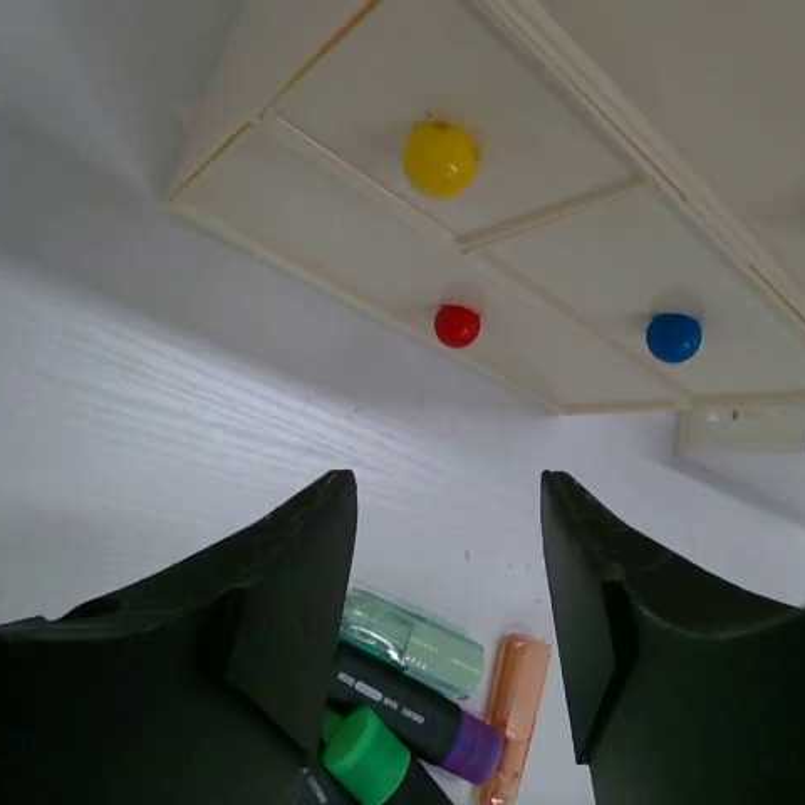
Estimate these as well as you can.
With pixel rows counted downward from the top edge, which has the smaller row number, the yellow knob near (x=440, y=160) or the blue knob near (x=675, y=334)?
the yellow knob
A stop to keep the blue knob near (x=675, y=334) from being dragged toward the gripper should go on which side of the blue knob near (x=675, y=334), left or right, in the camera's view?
left
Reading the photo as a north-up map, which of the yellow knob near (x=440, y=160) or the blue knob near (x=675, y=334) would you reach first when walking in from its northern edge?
the yellow knob
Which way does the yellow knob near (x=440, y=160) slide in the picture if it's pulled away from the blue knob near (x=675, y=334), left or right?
left
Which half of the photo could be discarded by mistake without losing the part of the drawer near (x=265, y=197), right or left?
right
